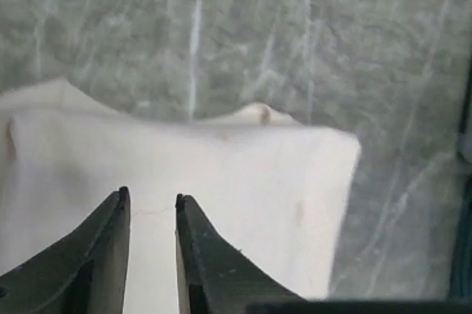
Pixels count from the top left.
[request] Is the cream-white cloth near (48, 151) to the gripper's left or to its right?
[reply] The answer is left.
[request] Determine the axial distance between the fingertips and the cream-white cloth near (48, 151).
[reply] Roughly 5.2 cm.
